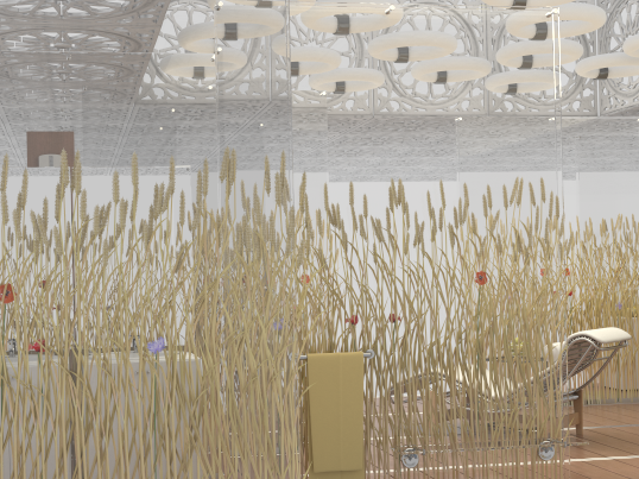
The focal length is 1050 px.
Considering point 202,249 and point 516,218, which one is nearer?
point 202,249

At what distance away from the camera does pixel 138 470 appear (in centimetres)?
379

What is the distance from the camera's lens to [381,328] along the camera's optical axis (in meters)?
5.32

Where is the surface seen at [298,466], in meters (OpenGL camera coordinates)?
(-0.08, -0.85, -3.92)

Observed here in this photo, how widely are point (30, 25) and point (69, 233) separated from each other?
2.50ft

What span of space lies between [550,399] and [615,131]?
4876mm

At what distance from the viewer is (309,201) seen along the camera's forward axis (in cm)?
525

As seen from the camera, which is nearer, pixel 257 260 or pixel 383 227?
pixel 257 260

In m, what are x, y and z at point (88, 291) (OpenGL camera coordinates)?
(-0.84, -0.19, -3.77)

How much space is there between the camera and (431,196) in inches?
213

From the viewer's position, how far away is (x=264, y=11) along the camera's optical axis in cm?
396

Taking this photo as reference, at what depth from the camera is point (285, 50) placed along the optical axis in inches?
156

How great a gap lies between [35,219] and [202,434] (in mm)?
994

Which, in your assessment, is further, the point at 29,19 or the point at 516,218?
the point at 516,218

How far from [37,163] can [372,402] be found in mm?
2284

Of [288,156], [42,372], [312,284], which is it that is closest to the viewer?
[42,372]

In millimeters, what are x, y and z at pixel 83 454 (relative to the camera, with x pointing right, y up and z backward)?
(-852, -777, -3743)

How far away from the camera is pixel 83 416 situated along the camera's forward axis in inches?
148

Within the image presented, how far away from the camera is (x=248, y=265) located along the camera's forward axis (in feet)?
12.8

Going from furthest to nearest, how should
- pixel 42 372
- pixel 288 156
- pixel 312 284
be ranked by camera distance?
pixel 312 284
pixel 288 156
pixel 42 372

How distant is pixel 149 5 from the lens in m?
3.86

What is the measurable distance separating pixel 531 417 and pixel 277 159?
2.33 m

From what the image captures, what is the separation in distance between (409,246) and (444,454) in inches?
42.1
